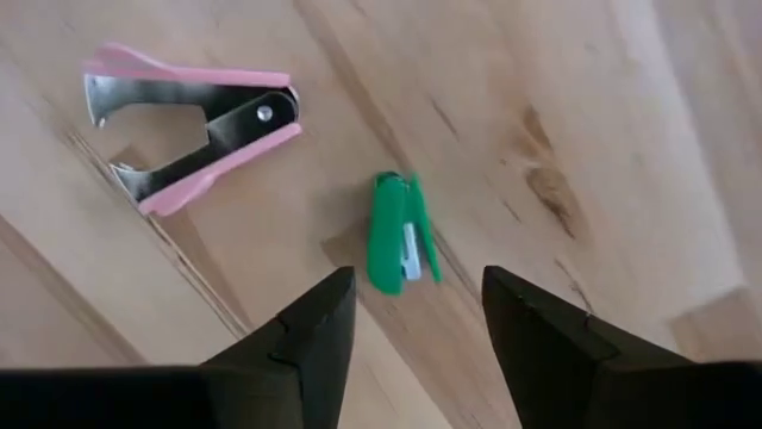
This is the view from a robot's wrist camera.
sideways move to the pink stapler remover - left 5.2 centimeters
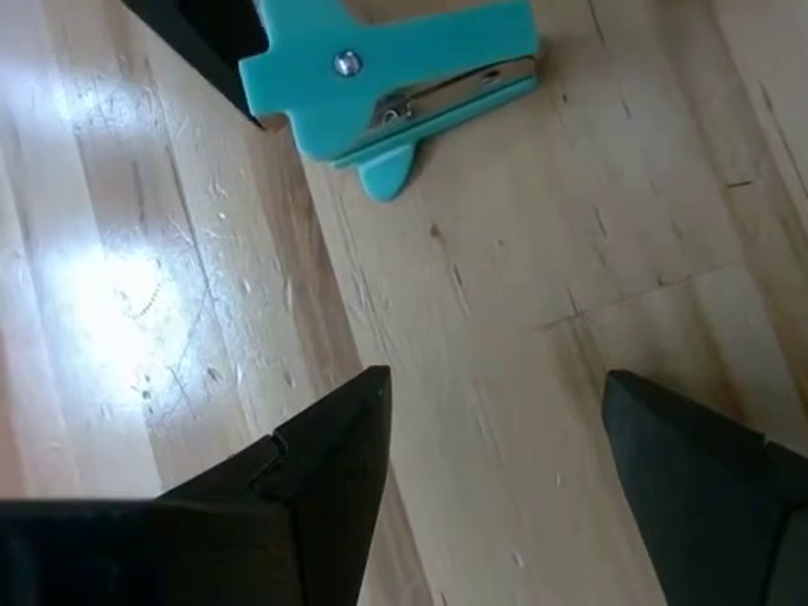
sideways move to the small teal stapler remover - left 2.5 centimeters
